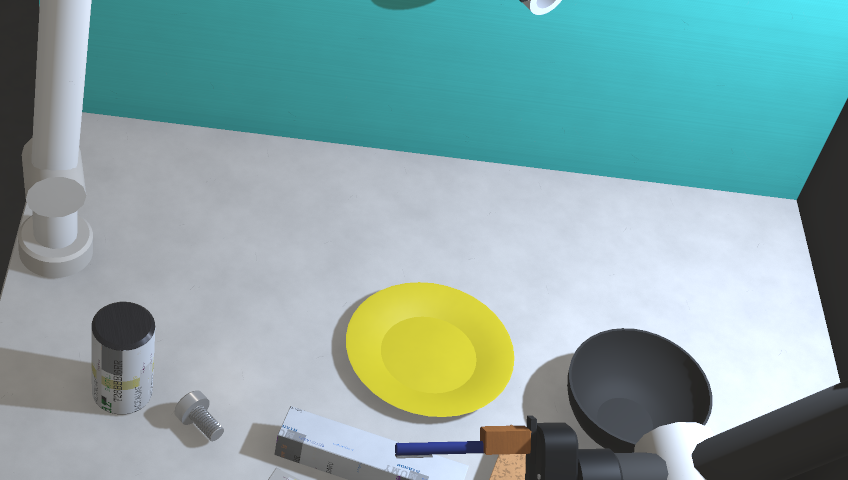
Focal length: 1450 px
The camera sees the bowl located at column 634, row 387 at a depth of 1.7m.
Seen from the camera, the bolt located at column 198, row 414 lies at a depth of 1.6m.
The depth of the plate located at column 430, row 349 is 1.7m.
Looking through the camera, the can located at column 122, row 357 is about 1.5m away.
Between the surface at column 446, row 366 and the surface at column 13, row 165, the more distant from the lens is the surface at column 13, row 165.
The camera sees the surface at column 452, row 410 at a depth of 1.6m.
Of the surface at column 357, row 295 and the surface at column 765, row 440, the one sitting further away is the surface at column 357, row 295.
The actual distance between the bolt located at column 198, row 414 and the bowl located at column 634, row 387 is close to 0.5m.
